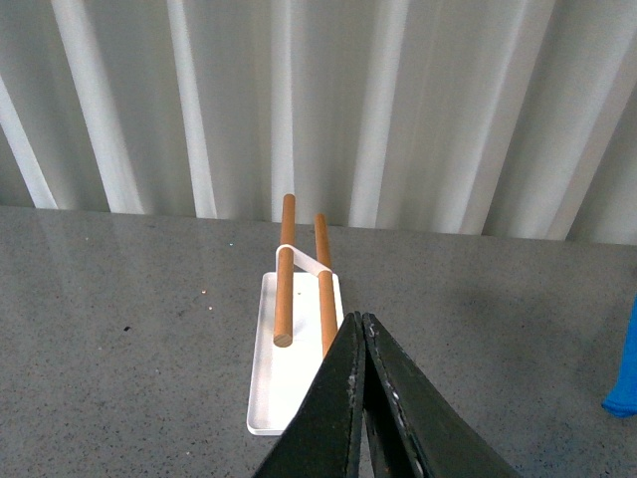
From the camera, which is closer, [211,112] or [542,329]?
[542,329]

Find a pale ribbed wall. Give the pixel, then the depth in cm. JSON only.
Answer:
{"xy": [329, 100], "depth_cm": 60.7}

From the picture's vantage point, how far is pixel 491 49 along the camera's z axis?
55.7 centimetres

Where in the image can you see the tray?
[299,299]

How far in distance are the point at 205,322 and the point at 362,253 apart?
27.7 cm

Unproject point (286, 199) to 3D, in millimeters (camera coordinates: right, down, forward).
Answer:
(-39, -55, 481)

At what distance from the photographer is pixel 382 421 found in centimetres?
7.6

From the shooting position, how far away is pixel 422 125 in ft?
2.07

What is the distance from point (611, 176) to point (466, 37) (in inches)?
14.40

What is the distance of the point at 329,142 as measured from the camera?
646 mm

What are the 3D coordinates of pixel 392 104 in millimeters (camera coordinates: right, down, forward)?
(109, -209, 585)

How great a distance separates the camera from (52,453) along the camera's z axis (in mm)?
347

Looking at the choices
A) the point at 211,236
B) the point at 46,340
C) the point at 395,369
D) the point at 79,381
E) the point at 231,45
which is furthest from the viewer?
the point at 211,236

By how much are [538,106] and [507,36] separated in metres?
0.14

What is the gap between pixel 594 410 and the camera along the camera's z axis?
415mm

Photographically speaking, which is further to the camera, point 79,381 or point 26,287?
point 26,287

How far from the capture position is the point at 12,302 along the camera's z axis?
0.51 m

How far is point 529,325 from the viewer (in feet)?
1.72

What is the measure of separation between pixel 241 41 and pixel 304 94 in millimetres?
120
